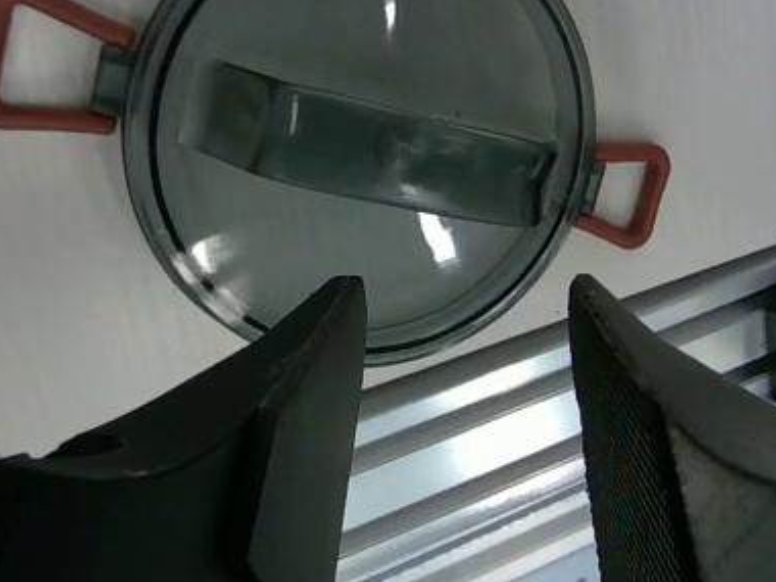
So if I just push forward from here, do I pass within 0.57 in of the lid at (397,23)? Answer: No
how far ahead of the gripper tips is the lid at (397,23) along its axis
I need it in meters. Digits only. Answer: 0.107
